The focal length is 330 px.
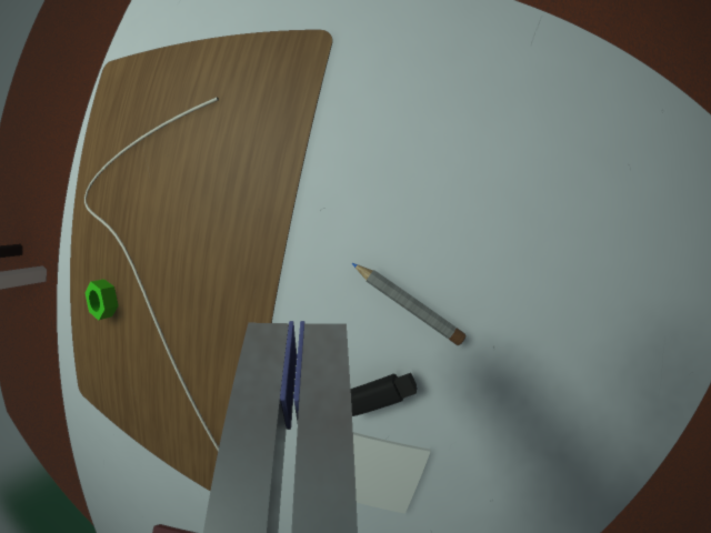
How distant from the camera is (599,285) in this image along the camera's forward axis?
184 mm

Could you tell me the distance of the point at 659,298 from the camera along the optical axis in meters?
0.171

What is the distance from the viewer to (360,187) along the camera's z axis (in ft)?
0.711

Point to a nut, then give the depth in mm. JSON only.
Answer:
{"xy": [106, 299], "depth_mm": 272}

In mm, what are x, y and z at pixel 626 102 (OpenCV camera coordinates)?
(205, -120, 162)

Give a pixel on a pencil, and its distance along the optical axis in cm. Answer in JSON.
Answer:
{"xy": [411, 304], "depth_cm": 20.8}

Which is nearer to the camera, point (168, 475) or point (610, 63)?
point (610, 63)

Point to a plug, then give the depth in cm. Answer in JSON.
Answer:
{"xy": [381, 393], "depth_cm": 21.1}

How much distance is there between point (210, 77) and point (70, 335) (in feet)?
1.319

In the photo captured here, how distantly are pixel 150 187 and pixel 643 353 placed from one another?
1.480ft

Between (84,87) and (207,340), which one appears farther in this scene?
(84,87)

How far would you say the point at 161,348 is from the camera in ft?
0.907

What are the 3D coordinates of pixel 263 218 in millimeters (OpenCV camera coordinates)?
(-68, -36, 234)

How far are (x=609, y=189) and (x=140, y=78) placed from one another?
43.8cm

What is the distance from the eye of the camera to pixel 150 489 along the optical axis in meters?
0.329

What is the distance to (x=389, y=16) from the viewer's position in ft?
0.640

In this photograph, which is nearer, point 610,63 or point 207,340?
point 610,63

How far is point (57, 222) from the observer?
148.4 cm

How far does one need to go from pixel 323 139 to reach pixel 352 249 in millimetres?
81

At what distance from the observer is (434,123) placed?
200 mm

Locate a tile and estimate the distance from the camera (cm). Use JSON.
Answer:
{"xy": [387, 472], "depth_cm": 23.2}
